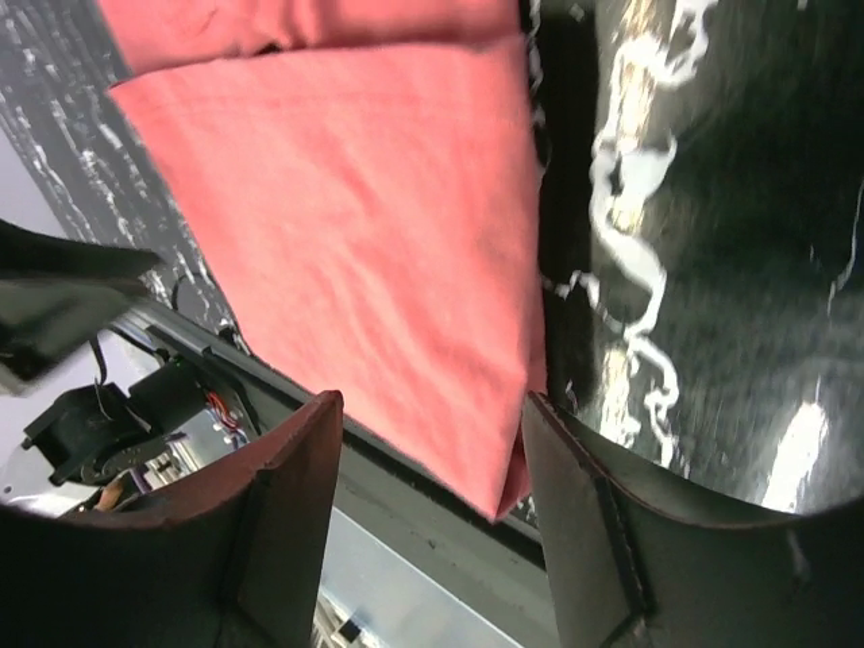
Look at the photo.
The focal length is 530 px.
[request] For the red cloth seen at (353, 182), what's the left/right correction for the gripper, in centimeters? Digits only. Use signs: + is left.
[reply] 3.0
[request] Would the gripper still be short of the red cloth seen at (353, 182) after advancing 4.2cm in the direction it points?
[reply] Yes
